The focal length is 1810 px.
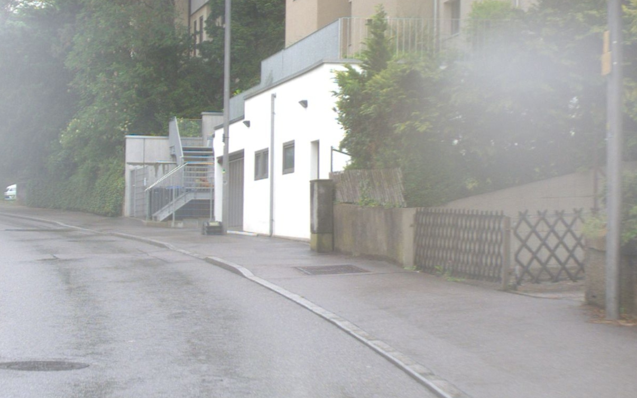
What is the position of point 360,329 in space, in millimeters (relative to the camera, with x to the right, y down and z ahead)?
(418, 1298, 18194)

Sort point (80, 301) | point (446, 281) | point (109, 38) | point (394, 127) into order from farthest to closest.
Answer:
point (109, 38), point (394, 127), point (446, 281), point (80, 301)

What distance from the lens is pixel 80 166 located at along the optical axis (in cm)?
7137

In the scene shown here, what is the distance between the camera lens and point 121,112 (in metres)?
63.7

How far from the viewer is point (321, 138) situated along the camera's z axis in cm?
3940

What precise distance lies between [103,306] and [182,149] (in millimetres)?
41771

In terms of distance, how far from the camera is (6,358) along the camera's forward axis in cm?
1531

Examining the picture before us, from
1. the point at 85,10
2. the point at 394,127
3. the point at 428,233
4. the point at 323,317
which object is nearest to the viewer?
the point at 323,317

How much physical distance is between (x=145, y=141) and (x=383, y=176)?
109ft

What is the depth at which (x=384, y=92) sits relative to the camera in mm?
30377

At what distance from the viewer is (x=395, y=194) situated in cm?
2931

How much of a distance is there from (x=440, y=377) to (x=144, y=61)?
5206cm

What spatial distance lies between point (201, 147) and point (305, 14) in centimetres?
893

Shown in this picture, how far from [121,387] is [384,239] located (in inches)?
670

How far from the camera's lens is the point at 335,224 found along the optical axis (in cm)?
3316

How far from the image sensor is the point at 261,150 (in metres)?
46.4

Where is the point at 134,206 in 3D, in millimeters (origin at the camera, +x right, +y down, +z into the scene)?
(-6439, 259, 63402)

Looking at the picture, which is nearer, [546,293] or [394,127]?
[546,293]

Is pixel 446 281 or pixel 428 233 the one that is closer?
pixel 446 281

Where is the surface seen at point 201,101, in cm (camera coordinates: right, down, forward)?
(-422, -348, 6507)

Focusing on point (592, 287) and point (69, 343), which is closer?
point (69, 343)

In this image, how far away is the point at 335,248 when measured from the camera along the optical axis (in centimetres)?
3311

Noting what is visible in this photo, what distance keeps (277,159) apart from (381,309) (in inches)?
999
